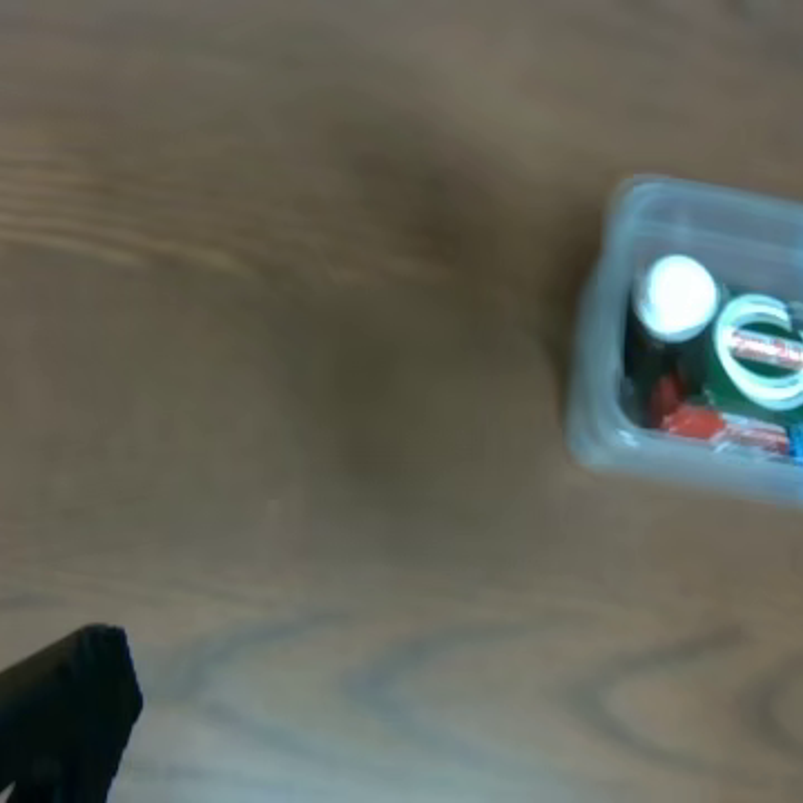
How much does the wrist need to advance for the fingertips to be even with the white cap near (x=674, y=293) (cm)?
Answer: 23.0
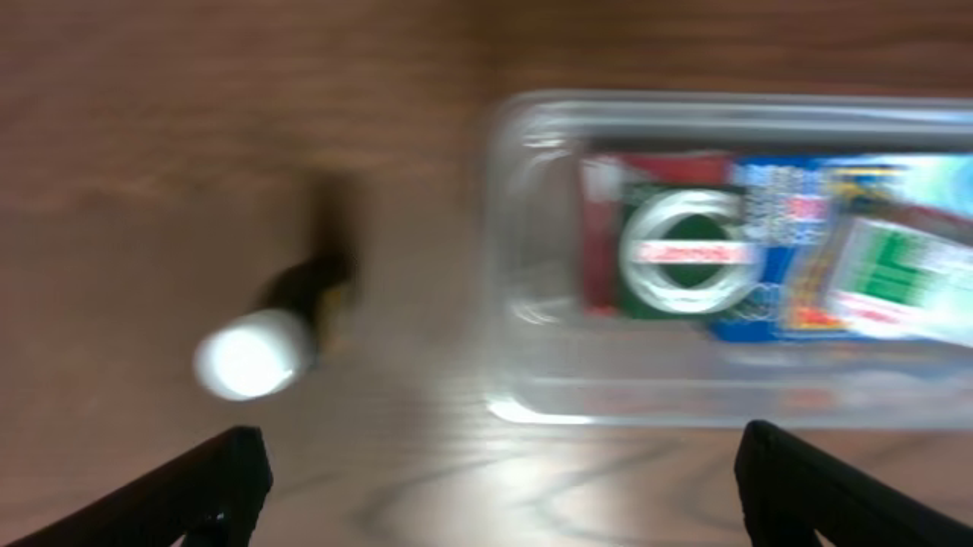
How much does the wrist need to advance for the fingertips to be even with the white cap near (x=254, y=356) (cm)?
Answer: 8.2
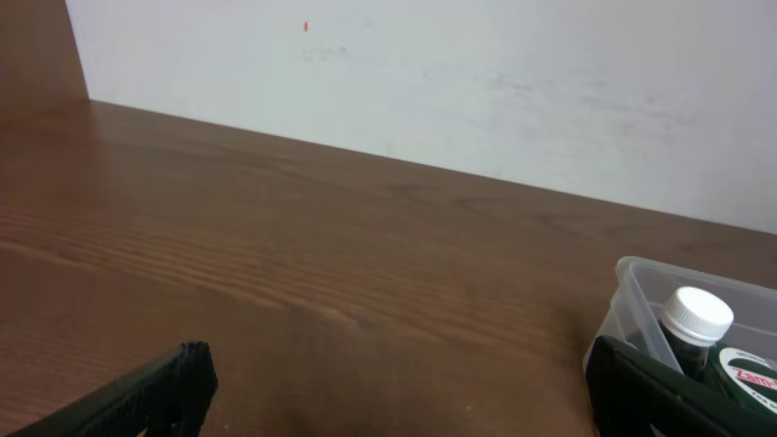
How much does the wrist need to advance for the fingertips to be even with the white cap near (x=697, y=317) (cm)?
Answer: 10.2
